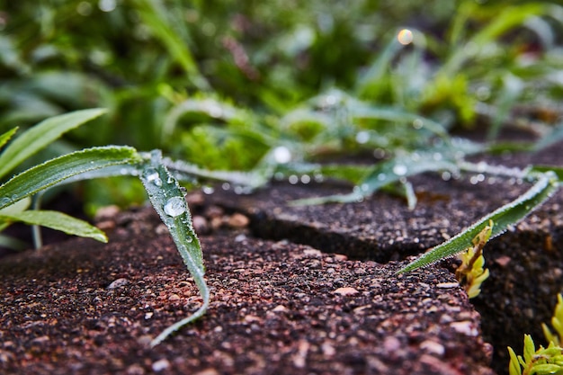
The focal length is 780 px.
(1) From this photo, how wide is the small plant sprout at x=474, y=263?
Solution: 8 mm
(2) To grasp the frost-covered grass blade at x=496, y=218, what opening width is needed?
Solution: 6 mm
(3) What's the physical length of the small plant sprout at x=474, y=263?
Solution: 20 mm
